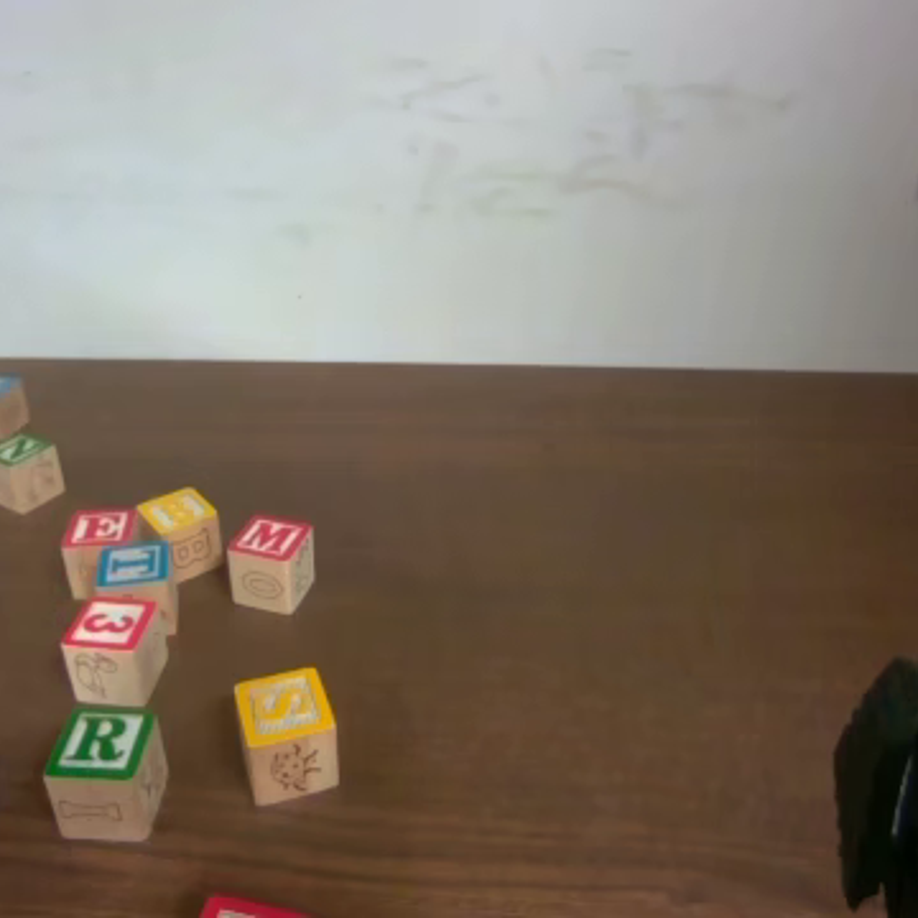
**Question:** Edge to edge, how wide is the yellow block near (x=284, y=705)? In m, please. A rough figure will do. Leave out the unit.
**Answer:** 0.03

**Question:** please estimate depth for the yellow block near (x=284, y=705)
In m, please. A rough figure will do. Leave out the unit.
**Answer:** 0.29

